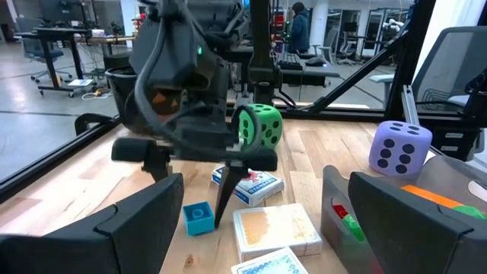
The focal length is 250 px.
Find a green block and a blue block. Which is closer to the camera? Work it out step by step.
Green block: at (348, 221), depth ≈ 25.0 cm
Blue block: at (196, 211), depth ≈ 31.1 cm
Depths: 25.0 < 31.1
Closer: green block
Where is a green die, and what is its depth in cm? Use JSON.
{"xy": [269, 116], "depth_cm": 48.4}
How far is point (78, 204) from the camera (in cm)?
34.2
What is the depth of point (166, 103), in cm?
53.6
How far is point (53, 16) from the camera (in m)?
3.496
